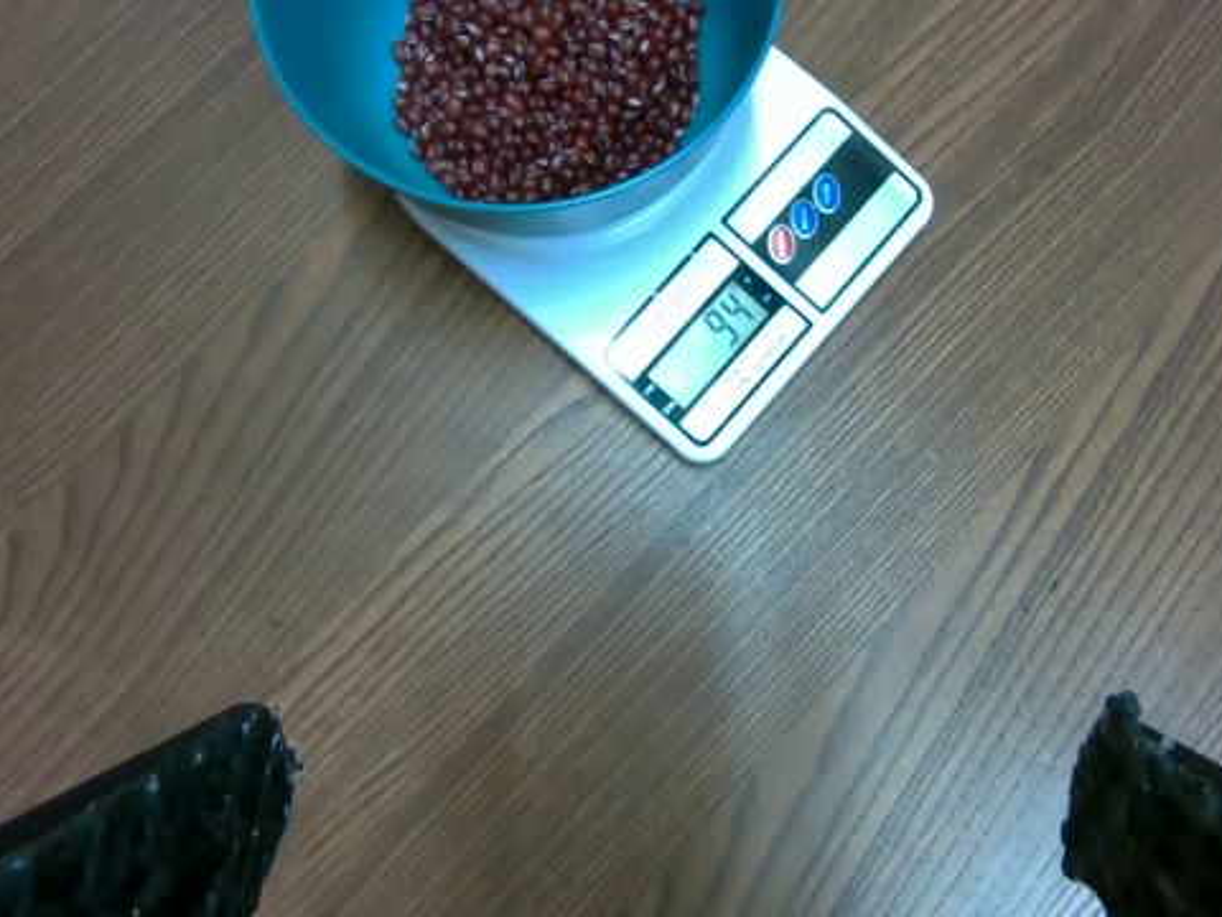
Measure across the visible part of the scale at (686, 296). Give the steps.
Real size ≈ 15.1 cm
Edge pixels: (552, 340), (795, 65)
Size in pixels = √((795 - 552)² + (340 - 65)²) = 367 px
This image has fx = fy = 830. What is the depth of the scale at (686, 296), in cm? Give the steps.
Depth = focal length · real size / size in pixels = 830 · 15.1 / 367 = 34.1 cm
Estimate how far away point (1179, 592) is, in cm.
33.9
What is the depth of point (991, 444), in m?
0.345
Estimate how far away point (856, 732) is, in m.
0.329
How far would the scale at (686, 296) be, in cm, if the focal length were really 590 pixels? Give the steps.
Depth = focal length · real size / size in pixels = 590 · 15.1 / 367 = 24.3 cm
